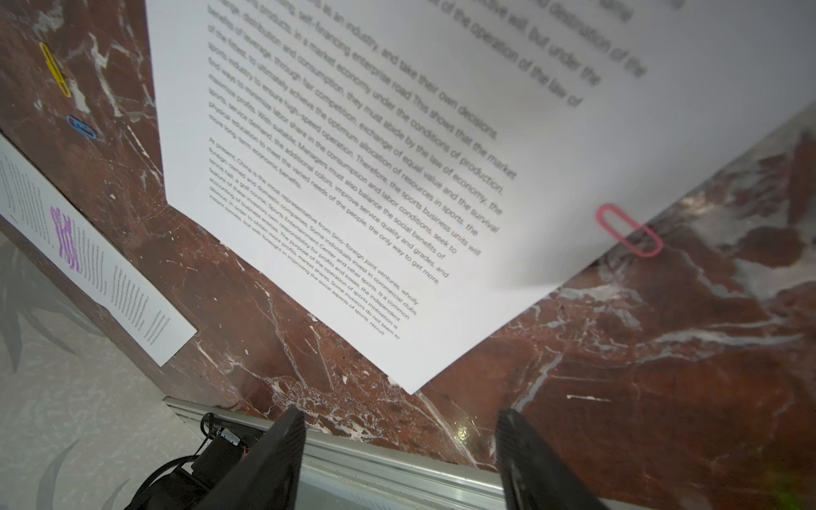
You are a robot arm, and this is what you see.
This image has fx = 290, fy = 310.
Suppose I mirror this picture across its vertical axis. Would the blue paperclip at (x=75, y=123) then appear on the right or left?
Right.
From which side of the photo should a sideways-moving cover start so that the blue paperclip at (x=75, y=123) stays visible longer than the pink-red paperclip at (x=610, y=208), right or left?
Right.
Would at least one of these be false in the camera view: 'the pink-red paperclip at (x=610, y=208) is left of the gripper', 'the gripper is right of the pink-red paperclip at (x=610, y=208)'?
Yes.
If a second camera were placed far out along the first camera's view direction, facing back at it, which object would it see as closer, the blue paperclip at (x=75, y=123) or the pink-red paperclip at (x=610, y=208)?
The blue paperclip.
